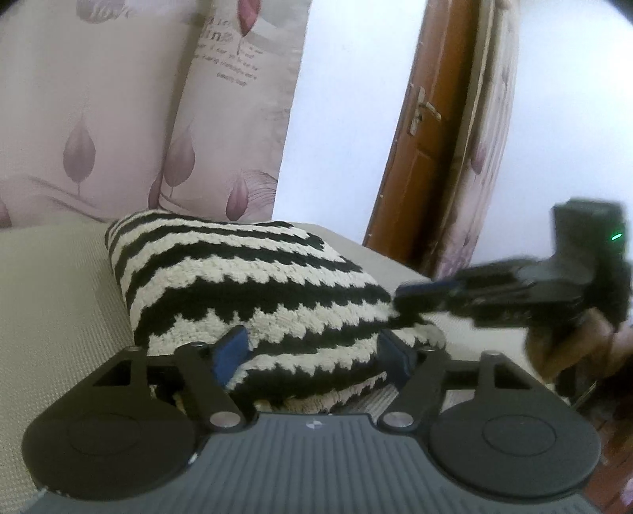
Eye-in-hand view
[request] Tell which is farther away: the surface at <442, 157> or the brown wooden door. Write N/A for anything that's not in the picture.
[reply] The surface at <442, 157>
